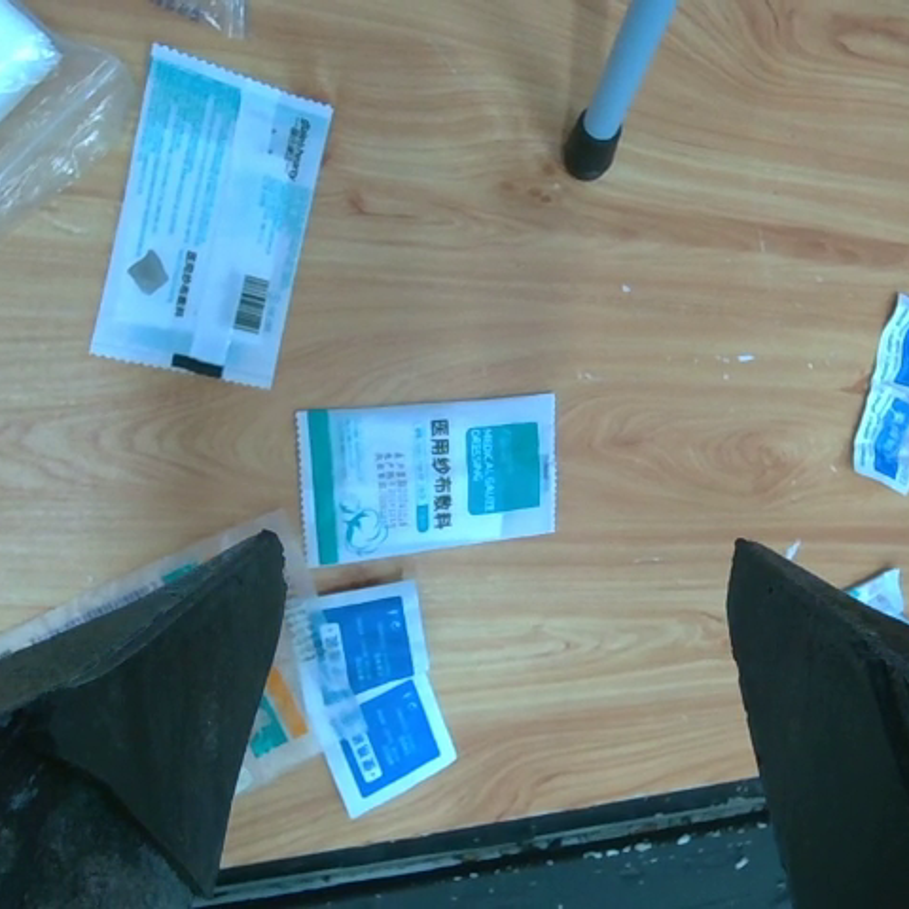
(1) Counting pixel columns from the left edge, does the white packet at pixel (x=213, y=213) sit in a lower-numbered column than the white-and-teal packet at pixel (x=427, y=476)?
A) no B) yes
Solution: B
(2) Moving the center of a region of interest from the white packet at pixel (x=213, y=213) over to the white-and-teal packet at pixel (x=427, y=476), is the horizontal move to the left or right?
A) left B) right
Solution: B
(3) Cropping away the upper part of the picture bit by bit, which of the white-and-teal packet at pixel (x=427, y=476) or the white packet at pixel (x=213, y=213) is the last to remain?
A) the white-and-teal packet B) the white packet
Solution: A
